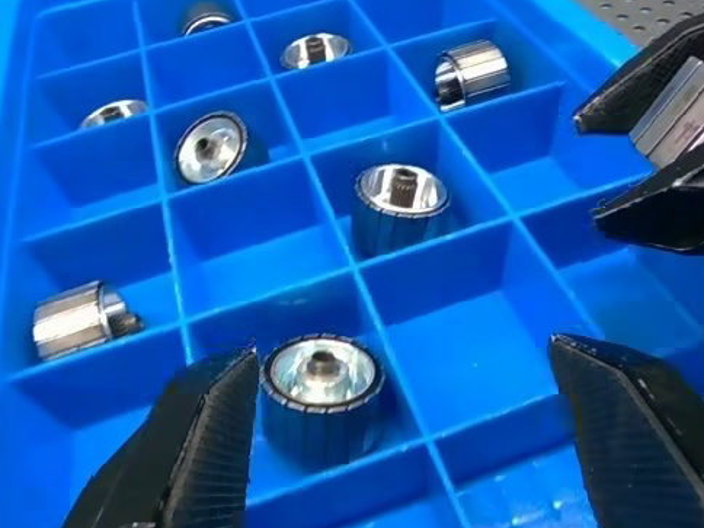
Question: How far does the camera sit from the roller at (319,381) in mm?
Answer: 153 mm

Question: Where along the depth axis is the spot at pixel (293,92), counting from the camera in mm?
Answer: 246 mm

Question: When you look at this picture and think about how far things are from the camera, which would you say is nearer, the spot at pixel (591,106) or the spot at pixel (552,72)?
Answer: the spot at pixel (591,106)

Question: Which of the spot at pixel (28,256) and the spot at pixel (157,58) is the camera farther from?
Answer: the spot at pixel (157,58)

